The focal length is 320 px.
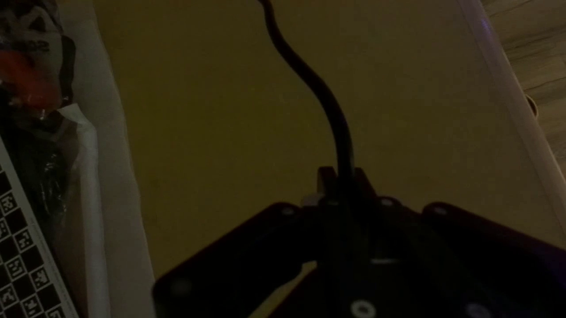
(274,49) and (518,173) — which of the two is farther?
(274,49)

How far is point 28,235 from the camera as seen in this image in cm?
31.4

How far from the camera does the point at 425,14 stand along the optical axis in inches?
12.70

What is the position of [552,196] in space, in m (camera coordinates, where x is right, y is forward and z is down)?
(0.226, 0.275, 0.031)

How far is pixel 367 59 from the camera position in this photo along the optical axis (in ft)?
1.063

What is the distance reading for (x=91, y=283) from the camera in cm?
31.0

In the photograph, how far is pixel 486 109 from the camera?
0.969 ft

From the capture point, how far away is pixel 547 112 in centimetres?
102.8

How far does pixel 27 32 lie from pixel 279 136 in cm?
30.5

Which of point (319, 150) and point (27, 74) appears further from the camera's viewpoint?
point (27, 74)

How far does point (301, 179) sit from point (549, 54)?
118.0 centimetres

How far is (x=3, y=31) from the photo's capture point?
0.362 meters

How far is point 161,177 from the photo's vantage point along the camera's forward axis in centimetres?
33.9

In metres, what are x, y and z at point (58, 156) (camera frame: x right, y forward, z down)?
(-0.237, 0.339, -0.003)

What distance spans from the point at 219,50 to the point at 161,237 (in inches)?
8.14

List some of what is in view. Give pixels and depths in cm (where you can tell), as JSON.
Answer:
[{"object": "black cable", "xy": [325, 95]}, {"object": "checkered board", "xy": [26, 260], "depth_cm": 31.2}]

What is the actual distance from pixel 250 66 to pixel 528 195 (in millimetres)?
286

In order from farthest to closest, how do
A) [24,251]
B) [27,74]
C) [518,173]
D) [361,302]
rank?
[27,74], [24,251], [518,173], [361,302]
